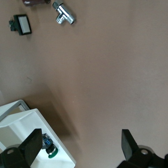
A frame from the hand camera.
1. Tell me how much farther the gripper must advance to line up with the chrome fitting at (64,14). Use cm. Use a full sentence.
Along where the gripper points, the separation between its tips and the chrome fitting at (64,14) is 16.6 centimetres.
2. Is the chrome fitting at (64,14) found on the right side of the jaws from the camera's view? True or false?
false
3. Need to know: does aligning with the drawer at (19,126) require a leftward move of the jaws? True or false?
true
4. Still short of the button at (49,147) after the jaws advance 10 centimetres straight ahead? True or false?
true
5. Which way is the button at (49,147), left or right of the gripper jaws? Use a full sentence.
In the photo, the button at (49,147) is found to the left of the gripper.
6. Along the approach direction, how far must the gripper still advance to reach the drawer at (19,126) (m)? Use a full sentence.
Moving straight along its axis, the tool tip reaches the level of the drawer at (19,126) after 0.309 metres.
